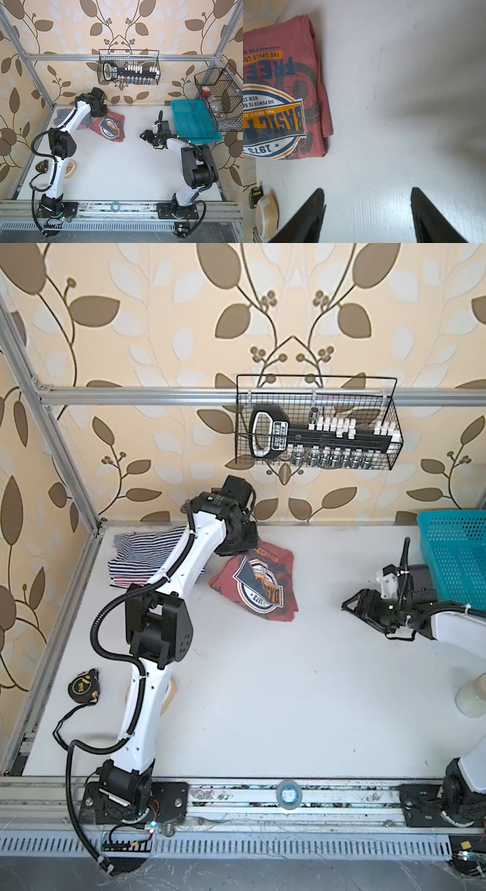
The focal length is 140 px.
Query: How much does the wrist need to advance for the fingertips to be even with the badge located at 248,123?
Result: To be level with the badge located at 248,123, the gripper must still advance 14.5cm.
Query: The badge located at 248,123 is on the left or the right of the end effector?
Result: In this image, the badge located at 248,123 sits on the gripper's left.
